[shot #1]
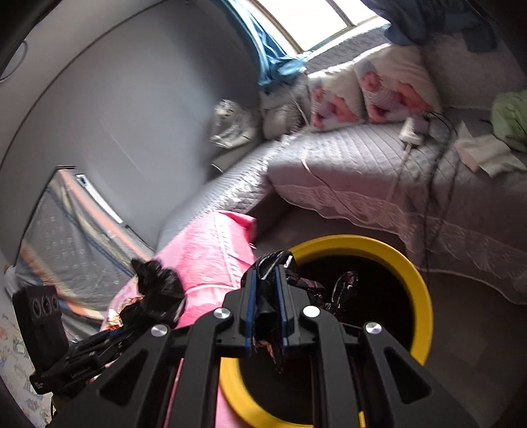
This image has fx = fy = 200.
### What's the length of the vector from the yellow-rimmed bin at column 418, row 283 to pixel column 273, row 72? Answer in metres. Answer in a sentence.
I'd say 1.80 m.

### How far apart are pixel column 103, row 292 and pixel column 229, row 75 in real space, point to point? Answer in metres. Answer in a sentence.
It's about 2.63 m.

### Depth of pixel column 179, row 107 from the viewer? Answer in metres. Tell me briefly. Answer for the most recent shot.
Depth: 1.75 m.

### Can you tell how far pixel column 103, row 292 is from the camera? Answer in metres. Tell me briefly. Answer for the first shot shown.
Approximately 1.38 m.

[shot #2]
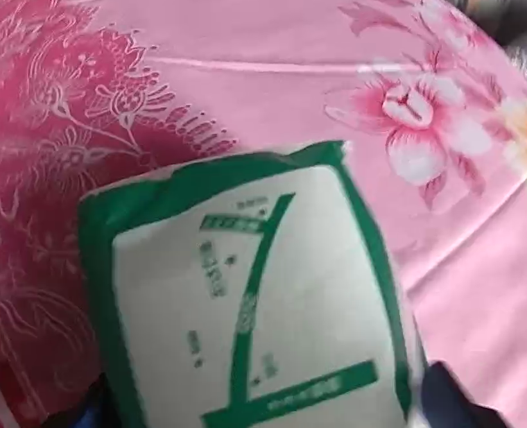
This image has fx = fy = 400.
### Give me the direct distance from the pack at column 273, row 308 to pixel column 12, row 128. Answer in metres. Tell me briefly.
Roughly 0.15 m in a straight line.

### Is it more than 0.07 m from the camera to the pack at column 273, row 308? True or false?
true

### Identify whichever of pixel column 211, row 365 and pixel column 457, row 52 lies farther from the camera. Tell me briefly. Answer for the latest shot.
Pixel column 457, row 52, by depth.

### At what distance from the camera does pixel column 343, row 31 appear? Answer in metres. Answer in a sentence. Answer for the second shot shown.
The camera is 0.24 m from pixel column 343, row 31.

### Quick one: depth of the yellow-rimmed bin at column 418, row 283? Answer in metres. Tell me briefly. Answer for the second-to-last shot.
0.16 m.

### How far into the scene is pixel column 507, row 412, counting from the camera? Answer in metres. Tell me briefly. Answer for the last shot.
Close to 0.13 m.

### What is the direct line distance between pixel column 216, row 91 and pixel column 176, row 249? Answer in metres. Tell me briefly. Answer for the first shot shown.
roughly 2.00 m

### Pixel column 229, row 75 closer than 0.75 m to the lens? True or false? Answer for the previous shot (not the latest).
false

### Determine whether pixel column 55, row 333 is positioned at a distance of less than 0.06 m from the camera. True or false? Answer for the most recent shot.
false

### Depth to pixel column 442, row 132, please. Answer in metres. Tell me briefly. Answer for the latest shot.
Looks like 0.20 m.

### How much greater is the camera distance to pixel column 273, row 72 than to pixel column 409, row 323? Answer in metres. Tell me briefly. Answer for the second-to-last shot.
1.21 m more distance.

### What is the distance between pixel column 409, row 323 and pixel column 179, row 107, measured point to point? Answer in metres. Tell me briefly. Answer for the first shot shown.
Close to 2.33 m.

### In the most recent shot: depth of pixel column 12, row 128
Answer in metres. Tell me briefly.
Around 0.16 m.

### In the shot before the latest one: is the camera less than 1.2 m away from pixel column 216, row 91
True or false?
false

